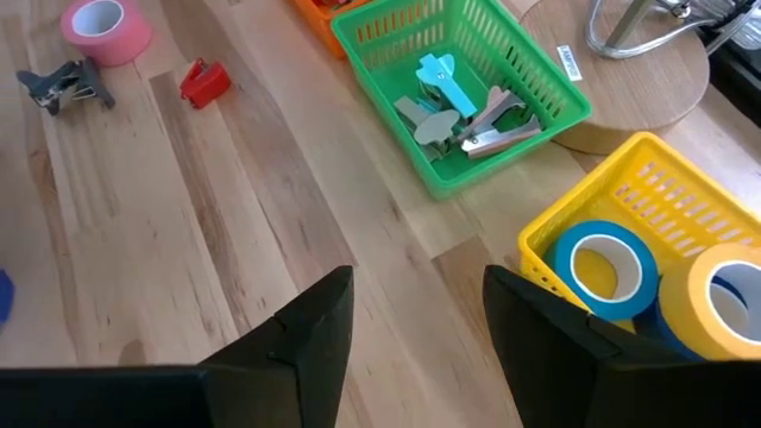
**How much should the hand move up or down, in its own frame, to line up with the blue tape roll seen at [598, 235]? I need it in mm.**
Down by 41 mm.

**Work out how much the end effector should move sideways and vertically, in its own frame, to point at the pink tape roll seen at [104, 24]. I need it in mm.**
Left by 259 mm and up by 94 mm.

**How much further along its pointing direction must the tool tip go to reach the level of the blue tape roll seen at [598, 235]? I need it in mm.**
123 mm.

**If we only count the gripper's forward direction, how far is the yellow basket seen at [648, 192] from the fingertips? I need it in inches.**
5.5 in.

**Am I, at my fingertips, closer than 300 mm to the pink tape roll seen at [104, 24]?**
No.

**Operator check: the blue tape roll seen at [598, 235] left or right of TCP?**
Right.

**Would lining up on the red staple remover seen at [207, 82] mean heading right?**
No.

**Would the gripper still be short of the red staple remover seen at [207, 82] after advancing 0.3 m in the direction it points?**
No.

